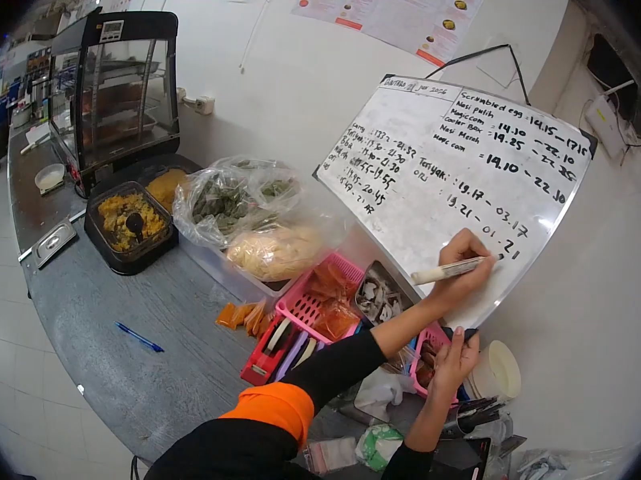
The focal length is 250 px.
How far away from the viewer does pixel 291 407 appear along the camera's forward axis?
0.215m

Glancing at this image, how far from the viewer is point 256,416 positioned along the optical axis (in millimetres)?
190

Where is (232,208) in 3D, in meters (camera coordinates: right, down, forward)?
(-0.222, -0.080, 0.590)

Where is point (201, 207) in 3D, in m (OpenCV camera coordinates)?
(-0.300, -0.085, 0.566)

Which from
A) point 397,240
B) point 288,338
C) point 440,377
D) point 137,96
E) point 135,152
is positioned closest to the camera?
point 440,377

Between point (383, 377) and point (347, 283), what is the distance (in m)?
0.321

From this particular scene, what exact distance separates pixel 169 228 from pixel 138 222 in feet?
0.347

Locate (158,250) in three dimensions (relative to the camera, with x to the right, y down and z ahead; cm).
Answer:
(-45.7, 2.5, 58.8)

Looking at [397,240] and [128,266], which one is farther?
[128,266]

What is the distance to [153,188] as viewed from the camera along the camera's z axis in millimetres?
655

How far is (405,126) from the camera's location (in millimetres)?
489

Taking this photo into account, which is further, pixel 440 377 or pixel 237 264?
pixel 237 264

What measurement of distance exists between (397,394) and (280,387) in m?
0.350

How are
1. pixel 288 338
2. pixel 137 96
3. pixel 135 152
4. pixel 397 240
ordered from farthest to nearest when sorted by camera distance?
1. pixel 135 152
2. pixel 137 96
3. pixel 288 338
4. pixel 397 240

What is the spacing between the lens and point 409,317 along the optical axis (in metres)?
0.284

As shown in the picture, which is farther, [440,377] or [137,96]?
[137,96]

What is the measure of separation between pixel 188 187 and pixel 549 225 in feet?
2.298

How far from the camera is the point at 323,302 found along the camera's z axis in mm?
664

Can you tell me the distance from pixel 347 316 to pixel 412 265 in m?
0.308

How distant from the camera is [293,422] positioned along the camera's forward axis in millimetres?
201

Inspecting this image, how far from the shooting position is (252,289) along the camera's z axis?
0.606 meters

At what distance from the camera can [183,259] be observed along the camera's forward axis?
0.616 meters

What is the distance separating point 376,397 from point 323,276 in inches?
14.16
